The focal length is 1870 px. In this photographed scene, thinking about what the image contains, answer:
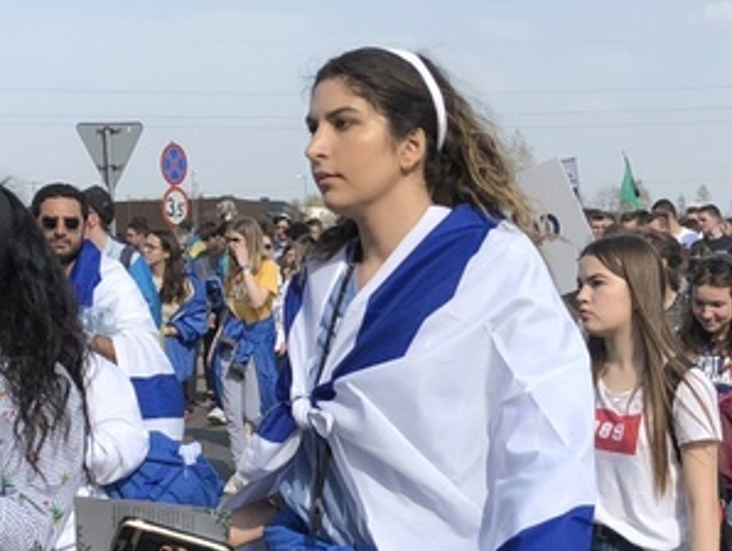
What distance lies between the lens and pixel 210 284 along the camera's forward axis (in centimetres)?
1908

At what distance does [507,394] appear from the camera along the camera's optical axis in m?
2.85

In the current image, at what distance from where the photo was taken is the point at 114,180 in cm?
2254

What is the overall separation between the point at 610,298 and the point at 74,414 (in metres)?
1.57

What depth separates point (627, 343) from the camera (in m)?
4.76

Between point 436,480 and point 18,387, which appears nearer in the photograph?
point 436,480

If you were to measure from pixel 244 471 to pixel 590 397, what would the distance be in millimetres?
642

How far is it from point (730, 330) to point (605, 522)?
1514 millimetres

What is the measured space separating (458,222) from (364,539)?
0.53 m

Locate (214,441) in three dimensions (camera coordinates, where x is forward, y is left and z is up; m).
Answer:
(16.78, 1.33, -1.47)

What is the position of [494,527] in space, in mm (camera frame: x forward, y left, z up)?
(2799, -193, -378)

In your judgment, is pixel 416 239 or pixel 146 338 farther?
pixel 146 338

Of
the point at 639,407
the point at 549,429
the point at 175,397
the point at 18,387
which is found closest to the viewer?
the point at 549,429

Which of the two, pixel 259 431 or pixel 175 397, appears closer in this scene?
pixel 259 431

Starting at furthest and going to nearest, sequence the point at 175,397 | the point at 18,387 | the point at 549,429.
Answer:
the point at 175,397, the point at 18,387, the point at 549,429

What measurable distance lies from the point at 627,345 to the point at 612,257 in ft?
0.75

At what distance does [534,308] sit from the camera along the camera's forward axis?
2914mm

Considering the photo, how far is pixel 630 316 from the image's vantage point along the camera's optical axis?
4755mm

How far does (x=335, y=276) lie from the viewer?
3.12 m

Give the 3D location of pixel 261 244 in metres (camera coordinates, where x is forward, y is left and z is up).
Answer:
(12.47, 0.68, 0.20)

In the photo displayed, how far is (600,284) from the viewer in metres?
4.72

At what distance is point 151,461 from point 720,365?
2.20 metres

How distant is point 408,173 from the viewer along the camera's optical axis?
3109mm
